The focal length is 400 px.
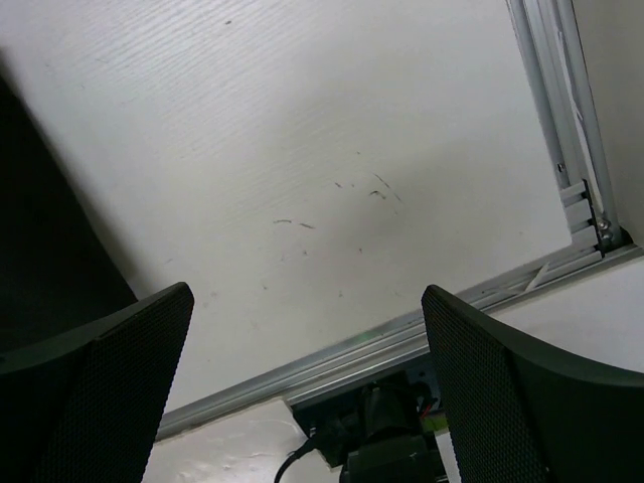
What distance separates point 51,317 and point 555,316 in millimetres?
488

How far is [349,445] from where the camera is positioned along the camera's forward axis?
1.479 ft

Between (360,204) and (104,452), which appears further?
(360,204)

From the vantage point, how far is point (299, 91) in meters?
0.309

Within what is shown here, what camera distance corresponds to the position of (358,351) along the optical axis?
0.428 metres

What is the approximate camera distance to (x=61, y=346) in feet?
0.281

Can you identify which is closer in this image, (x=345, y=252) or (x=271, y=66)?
(x=271, y=66)

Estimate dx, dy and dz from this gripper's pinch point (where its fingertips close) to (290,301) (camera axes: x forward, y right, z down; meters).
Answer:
(0.235, -0.025, 0.036)

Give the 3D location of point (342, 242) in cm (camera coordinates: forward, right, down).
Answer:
(36.1, 1.9, -0.5)

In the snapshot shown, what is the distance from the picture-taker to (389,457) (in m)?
0.311

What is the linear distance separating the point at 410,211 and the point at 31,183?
317mm

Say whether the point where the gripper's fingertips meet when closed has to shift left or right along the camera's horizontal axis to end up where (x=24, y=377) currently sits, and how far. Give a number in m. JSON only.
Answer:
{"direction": "left", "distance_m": 0.045}

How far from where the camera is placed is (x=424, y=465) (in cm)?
29.9

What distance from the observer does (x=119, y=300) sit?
0.362 meters

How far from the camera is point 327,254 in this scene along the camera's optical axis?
0.365m

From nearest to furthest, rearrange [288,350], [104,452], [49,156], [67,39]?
[104,452] < [67,39] < [49,156] < [288,350]

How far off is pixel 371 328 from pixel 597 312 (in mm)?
225

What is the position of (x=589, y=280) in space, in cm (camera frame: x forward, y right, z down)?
(37.5, 25.7, 3.1)

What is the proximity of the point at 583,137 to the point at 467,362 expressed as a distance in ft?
1.065

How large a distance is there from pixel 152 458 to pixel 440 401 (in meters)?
0.342

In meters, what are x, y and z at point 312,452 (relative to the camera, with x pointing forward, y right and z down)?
(0.467, -0.012, 0.244)

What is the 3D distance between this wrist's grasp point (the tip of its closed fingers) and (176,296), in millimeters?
46

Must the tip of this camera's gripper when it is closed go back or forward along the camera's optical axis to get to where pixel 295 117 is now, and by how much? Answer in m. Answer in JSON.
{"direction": "forward", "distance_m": 0.167}

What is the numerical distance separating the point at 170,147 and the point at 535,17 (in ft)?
0.994

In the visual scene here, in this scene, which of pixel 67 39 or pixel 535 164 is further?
pixel 535 164

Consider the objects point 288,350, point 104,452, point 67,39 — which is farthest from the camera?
point 288,350

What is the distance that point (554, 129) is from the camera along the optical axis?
33.7 centimetres
